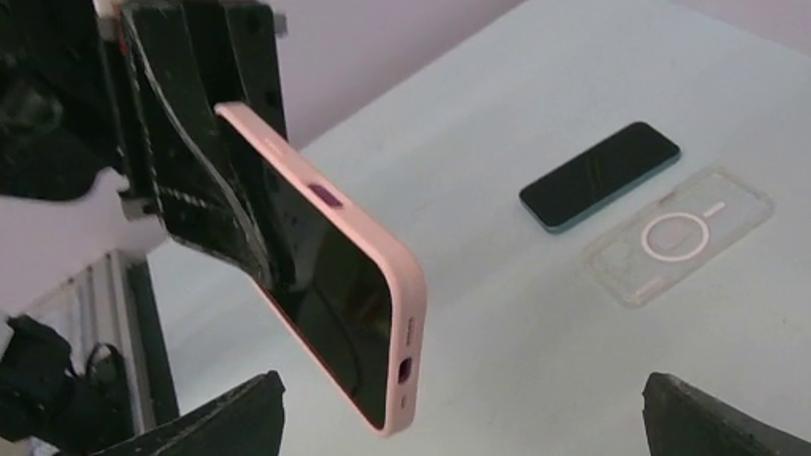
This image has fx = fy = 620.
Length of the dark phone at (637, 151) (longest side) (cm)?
15 cm.

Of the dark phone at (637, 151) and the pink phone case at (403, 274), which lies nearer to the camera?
The pink phone case.

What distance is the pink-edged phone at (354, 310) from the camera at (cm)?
20 cm.

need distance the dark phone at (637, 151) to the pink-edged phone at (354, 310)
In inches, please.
18 in.

